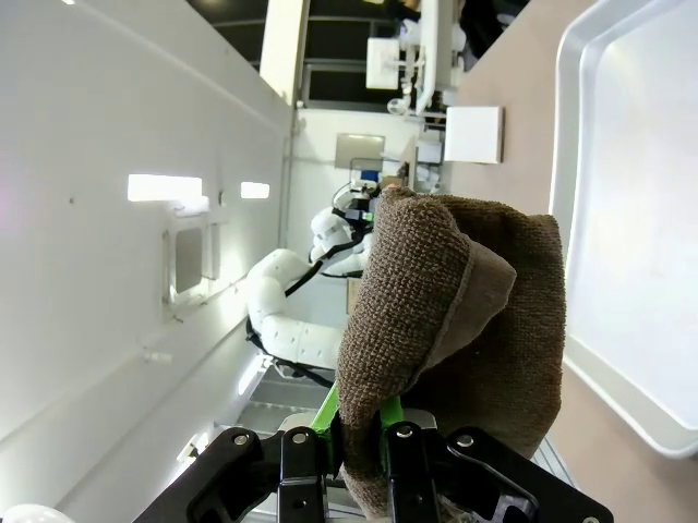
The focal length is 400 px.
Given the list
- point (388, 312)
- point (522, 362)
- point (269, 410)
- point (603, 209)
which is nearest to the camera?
point (388, 312)

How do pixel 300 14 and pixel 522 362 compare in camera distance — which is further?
pixel 300 14

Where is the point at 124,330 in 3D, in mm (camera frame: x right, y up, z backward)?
(-1496, -405, -2347)

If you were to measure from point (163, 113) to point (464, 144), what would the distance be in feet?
8.689

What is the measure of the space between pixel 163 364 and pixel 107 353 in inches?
28.19

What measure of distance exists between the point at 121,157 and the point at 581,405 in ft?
8.671

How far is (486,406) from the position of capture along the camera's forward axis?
0.496 ft

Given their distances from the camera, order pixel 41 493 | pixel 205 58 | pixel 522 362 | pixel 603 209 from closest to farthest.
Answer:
pixel 522 362 → pixel 603 209 → pixel 41 493 → pixel 205 58

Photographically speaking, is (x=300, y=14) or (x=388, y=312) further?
(x=300, y=14)

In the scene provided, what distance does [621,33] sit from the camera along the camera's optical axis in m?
0.270

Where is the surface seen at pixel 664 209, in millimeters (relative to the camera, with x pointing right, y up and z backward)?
(249, 48, -241)

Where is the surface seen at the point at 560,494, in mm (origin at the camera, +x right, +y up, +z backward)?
(52, -56, -78)

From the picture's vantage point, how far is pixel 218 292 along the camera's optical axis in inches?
153.17

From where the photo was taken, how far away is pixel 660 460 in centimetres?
20.5

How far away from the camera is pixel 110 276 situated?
7.171ft

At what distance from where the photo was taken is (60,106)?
1563 millimetres

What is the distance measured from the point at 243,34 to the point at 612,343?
599.7 cm

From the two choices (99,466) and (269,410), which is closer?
(99,466)

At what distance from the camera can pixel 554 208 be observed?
0.407 m

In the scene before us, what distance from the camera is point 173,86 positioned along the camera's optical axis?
266.7cm

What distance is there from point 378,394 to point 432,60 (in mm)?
1961

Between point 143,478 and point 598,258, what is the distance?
10.256 ft

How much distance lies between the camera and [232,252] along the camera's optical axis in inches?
165.79
